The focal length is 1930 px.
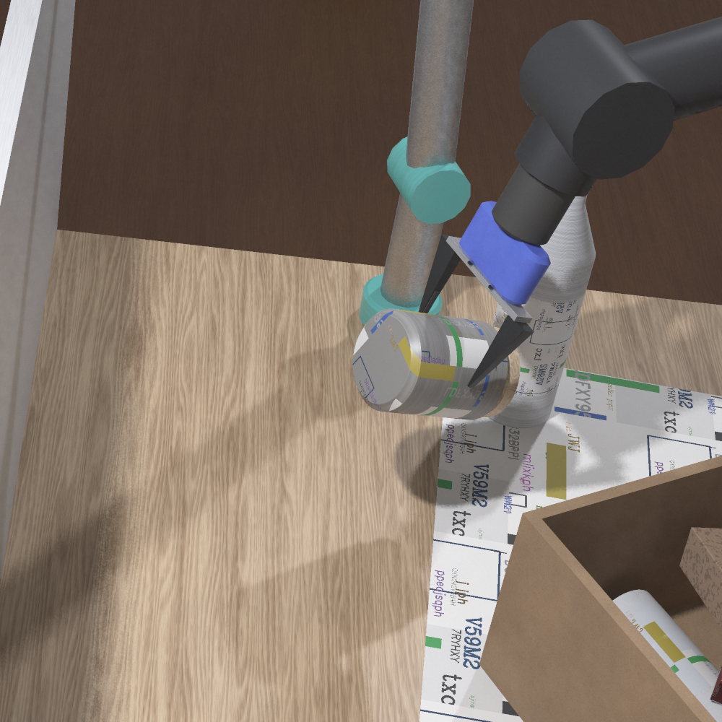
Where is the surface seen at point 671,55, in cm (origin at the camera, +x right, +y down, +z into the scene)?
(24.2, -23.8, 150.4)

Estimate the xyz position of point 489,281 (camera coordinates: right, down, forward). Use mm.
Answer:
(105, -65, 1577)

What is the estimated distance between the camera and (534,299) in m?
1.761

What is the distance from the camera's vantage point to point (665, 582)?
1647 mm

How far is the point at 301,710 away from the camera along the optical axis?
5.001 feet

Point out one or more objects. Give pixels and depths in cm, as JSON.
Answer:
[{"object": "jar", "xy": [430, 366], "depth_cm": 157.6}]

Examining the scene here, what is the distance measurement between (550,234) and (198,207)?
2.172m

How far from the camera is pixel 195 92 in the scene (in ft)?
13.155

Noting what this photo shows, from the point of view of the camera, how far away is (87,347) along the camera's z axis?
184.2cm

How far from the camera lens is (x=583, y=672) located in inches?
57.63

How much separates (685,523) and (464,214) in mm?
2246

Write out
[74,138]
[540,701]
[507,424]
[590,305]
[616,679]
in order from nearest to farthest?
[616,679] < [540,701] < [507,424] < [590,305] < [74,138]

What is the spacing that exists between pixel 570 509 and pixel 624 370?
0.471m

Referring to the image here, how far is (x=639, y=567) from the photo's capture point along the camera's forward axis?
1611 mm

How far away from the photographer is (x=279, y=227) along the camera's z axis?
3.666 meters

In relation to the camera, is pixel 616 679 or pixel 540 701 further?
pixel 540 701

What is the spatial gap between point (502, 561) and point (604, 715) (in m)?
0.270

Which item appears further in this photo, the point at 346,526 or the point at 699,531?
the point at 346,526
